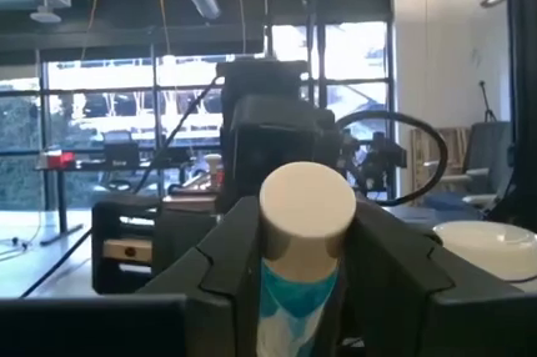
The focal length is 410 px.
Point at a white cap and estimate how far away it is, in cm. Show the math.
Position in the image: (307, 200)
Endpoints: (307, 162), (307, 281)
Span in pixels = 281 - 162 = 119 px
Physical span ≈ 2.8 cm
Depth = focal length × physical span / span in pixels = 410 × 2.8 / 119 = 9.6 cm
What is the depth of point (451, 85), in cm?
416.9
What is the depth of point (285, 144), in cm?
21.2
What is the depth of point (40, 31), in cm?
439.3
